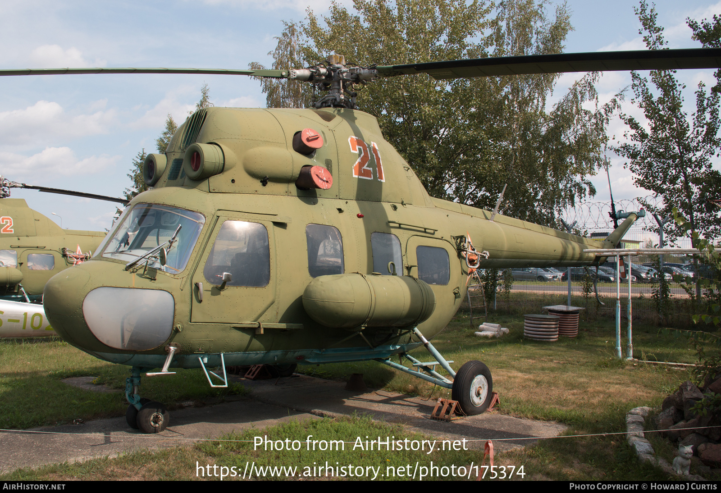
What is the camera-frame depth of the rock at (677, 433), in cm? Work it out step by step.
Edge pixels: (668, 437), (693, 424)
Actual size across the line of sight: about 28.9 cm
Apparent size = sqrt((693 - 668)^2 + (437 - 424)^2) = 28 px
Focal length: about 500 px
Distance from the camera = focal length * actual size / apparent size = 500 * 28.9 / 28 = 516.1 cm
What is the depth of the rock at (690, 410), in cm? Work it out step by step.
Edge pixels: (691, 399), (688, 420)
Actual size across the line of sight: about 21.8 cm
Apparent size = sqrt((691 - 688)^2 + (420 - 399)^2) = 21 px
Distance from the camera = focal length * actual size / apparent size = 500 * 21.8 / 21 = 519.0 cm
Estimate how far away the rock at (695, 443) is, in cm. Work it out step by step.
Edge pixels: (679, 443), (698, 455)
Actual size across the line of sight: about 21.2 cm
Apparent size = sqrt((698 - 679)^2 + (455 - 443)^2) = 22 px
Distance from the camera = focal length * actual size / apparent size = 500 * 21.2 / 22 = 481.8 cm
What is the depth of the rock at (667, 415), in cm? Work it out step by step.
Edge pixels: (656, 425), (682, 411)
Actual size across the line of sight: about 31.8 cm
Apparent size = sqrt((682 - 656)^2 + (425 - 411)^2) = 30 px
Distance from the camera = focal length * actual size / apparent size = 500 * 31.8 / 30 = 530.0 cm
